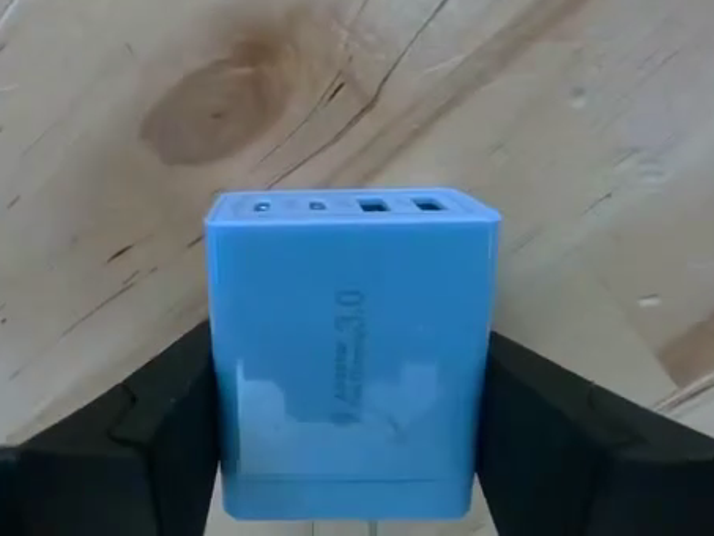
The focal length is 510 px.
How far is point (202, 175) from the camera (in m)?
0.100
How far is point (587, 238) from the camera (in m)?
0.103
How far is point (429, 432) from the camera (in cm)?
8.5
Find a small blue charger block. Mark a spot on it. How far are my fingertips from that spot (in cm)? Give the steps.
Where the fingertips would meet: pixel (334, 346), depth ≈ 11.0 cm
Small blue charger block: pixel (352, 268), depth ≈ 7.8 cm
Ahead = object depth - fingertip depth = 7.8 - 11.0 = -3.2 cm
Right of the fingertips ≈ 0.0 cm
Down from the fingertips ≈ -1.7 cm
Distance = √(ahead² + right² + down²) = √((-3.2)² + 0.0² + (-1.7)²) = 3.6 cm
